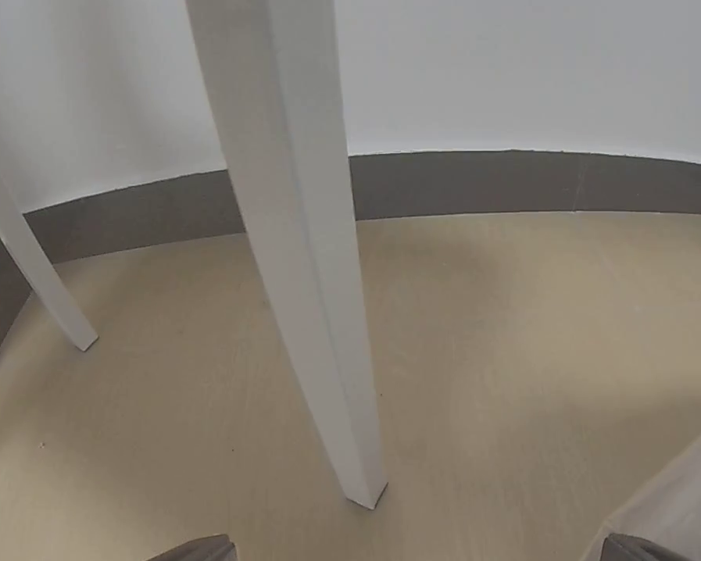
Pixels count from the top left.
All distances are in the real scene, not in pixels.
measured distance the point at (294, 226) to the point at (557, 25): 44.8 cm
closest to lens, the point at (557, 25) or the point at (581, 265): the point at (557, 25)
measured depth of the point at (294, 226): 11.7 cm
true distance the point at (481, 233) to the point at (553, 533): 37.1 cm
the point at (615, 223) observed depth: 50.9 cm
